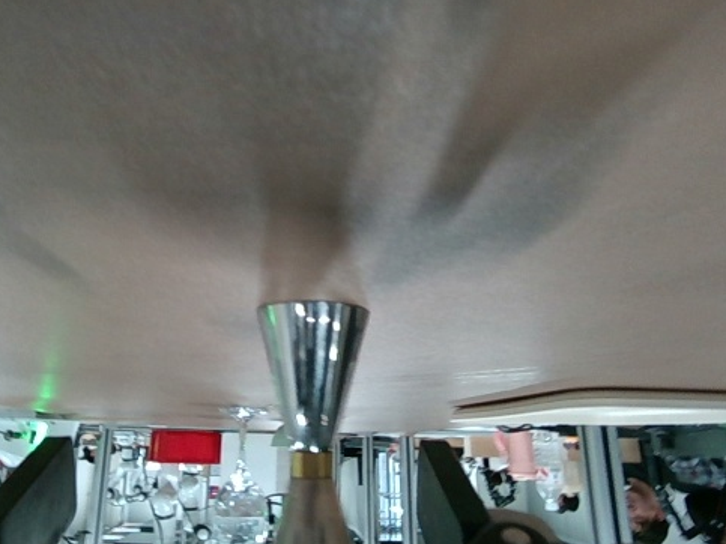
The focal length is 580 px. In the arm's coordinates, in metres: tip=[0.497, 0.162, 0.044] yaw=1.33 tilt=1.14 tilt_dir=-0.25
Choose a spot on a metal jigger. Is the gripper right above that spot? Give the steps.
Metal jigger: at (313, 337)
Where the gripper would land: (250, 292)
Error right in the picture ≈ 0.020 m
Error up in the picture ≈ -0.016 m
Picture right, in the arm's axes = (cos(yaw), sin(yaw)) = (cos(1.33), sin(1.33)) = (0.238, 0.971)
Picture up, in the arm's axes = (-sin(yaw), cos(yaw)) = (-0.971, 0.238)
Move = error right × picture right + error up × picture up = 0.020 × (0.238, 0.971) + (-0.016) × (-0.971, 0.238) = (0.020, 0.016) m
New position = tip + move = (0.497, 0.162) + (0.020, 0.016) = (0.517, 0.178) m
Length of the move = √(0.020² + 0.016²) = 0.026 m
Lined up (within 0.02 m)? 0.026 ≥ 0.02, so no
